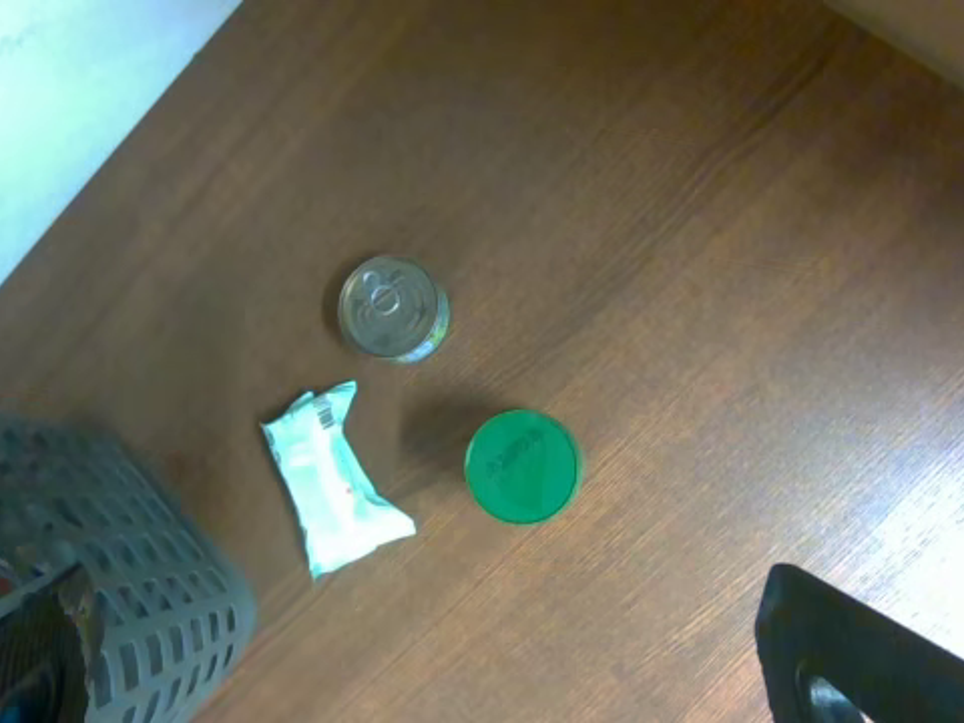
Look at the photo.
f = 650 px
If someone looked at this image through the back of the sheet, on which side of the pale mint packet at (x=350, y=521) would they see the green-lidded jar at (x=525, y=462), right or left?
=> left
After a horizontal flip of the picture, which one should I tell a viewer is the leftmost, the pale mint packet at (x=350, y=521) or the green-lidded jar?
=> the green-lidded jar
